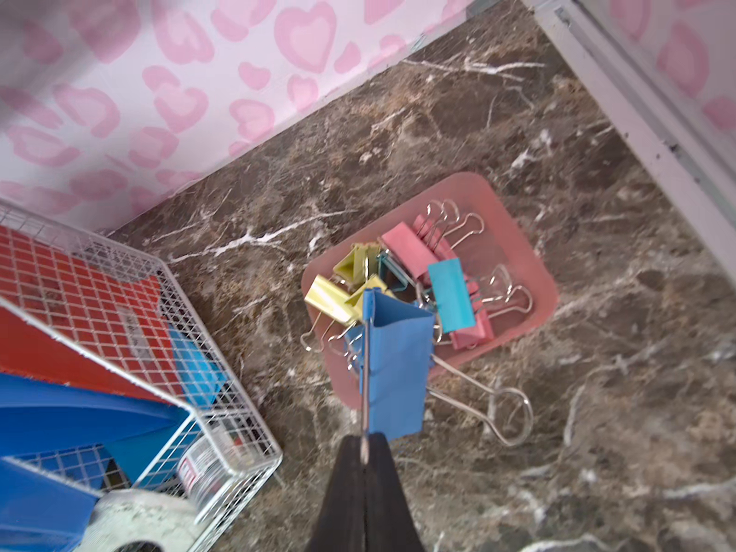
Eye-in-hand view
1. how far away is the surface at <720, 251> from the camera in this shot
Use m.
The surface at <720, 251> sits about 0.231 meters away.
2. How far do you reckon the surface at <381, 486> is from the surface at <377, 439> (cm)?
Looks like 1.8 centimeters.
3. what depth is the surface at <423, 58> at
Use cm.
The depth is 36.7 centimeters.
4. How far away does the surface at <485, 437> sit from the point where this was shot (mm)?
Around 245 millimeters.
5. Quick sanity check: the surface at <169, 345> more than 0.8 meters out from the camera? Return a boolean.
false
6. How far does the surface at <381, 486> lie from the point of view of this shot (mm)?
The depth is 72 millimeters.
